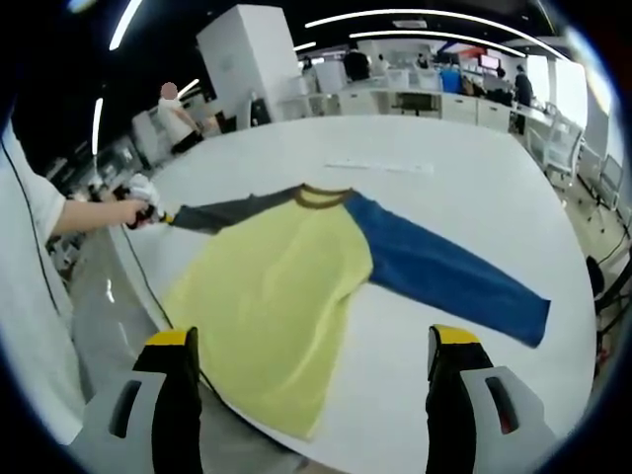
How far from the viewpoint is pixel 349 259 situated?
31.2cm

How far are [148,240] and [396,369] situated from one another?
2.455 ft

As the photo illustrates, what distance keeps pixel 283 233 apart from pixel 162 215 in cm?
40.7

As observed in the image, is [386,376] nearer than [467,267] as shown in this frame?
Yes

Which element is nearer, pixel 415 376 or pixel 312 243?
pixel 415 376

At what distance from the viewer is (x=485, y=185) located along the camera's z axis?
0.366 metres

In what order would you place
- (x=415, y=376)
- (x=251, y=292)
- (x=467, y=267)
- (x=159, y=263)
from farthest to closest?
(x=159, y=263) → (x=251, y=292) → (x=467, y=267) → (x=415, y=376)

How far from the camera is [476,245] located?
0.270 meters

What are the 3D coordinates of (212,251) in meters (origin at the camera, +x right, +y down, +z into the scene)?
(-0.211, 0.030, 0.411)

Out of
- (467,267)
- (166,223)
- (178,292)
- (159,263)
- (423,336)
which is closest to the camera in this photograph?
(423,336)

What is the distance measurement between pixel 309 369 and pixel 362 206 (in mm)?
300

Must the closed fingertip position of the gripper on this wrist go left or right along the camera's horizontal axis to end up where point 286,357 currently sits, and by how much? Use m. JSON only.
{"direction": "left", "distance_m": 0.042}

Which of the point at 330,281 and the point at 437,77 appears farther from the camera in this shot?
the point at 437,77

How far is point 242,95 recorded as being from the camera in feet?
8.091

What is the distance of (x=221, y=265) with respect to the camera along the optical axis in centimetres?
37.5

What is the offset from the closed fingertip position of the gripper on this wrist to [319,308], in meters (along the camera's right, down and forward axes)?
(-0.002, 0.036, 0.130)

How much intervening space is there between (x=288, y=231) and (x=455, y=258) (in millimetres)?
298

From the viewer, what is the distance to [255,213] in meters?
0.472

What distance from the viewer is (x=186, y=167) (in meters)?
1.086

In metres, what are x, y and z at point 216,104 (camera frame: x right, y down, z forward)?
(-1.624, -2.272, 2.776)

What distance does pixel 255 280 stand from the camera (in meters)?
0.331

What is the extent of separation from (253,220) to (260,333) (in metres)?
0.263

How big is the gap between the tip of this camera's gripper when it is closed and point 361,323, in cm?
13.7

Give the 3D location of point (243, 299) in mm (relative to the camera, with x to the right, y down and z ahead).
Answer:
(-108, 98, 309)

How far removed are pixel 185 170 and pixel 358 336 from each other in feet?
4.125

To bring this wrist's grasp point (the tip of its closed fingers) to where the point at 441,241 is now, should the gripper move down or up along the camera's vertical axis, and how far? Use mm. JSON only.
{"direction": "up", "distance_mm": 49}

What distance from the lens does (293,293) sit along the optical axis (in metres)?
0.296
